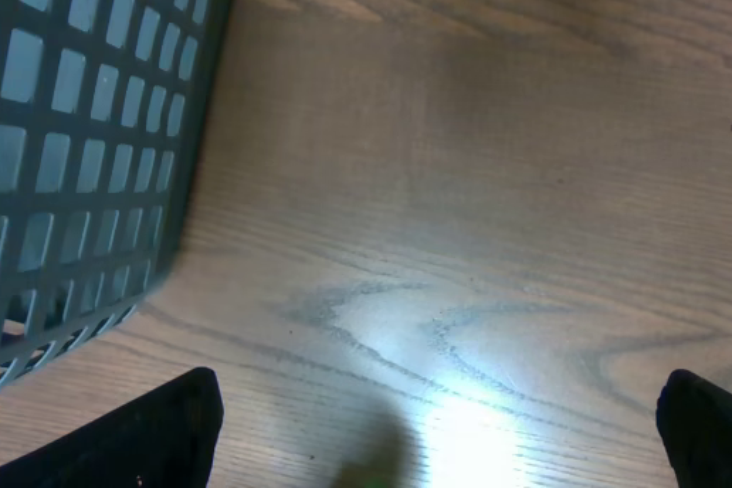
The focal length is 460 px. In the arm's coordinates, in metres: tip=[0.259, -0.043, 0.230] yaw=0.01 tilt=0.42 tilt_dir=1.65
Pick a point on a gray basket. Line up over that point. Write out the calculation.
Gray basket: pixel (100, 43)
Where the gripper would land: (445, 267)
Offset right in the image: about -0.159 m
Offset up in the image: about 0.116 m
Image right, in the arm's axes = (cos(yaw), sin(yaw)) = (cos(0.01), sin(0.01)) = (1.000, 0.010)
Image up, in the arm's axes = (-sin(yaw), cos(yaw)) = (-0.010, 1.000)
Move = offset right * image right + offset up * image up = -0.159 * (1.000, 0.010) + 0.116 * (-0.010, 1.000) = (-0.160, 0.114) m
Target = tip + move = (0.259, -0.043) + (-0.160, 0.114) = (0.099, 0.071) m
Distance to move = sqrt((-0.160)^2 + 0.114^2) = 0.196 m
Lined up before moving (within 0.02 m)? 0.196 >= 0.02, so no
